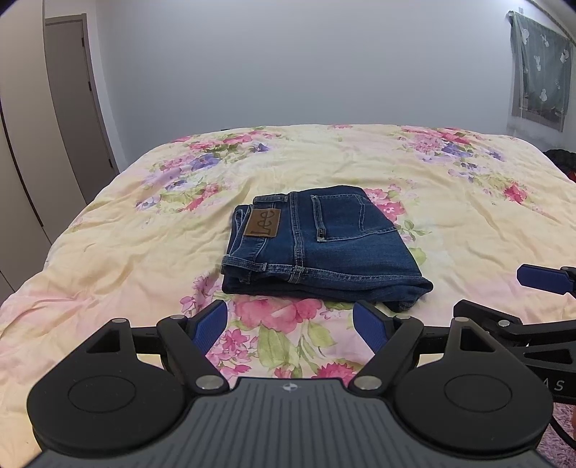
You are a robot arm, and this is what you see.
[INFO] pixel 354,164 depth value: 660 mm
[INFO] estimated depth of pixel 463,311: 142 mm
[INFO] pixel 272,117 depth estimate: 2025 mm
[INFO] distance from camera to pixel 341,285: 325 mm
[INFO] pixel 106,228 range from camera: 515 mm
[INFO] farthest of pixel 163,270 and pixel 407,66: pixel 407,66
[INFO] true distance pixel 354,164 to pixel 163,270: 516 mm
